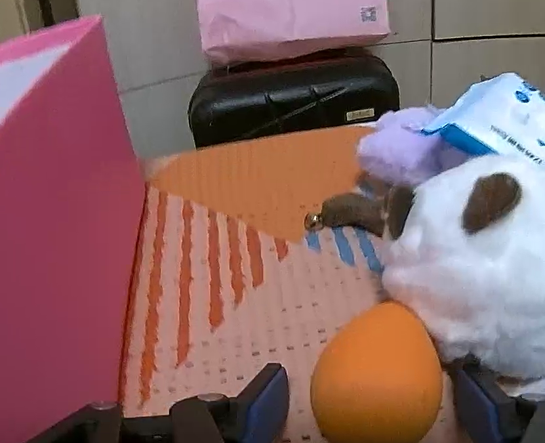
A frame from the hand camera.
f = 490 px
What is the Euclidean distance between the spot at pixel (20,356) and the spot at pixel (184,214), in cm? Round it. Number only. 16
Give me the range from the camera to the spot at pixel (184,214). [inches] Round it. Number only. 11
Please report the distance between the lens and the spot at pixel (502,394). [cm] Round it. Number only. 11
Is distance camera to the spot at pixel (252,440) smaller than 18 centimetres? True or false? True.
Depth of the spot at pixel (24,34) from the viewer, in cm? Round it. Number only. 94
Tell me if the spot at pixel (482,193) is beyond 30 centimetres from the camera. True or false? False.
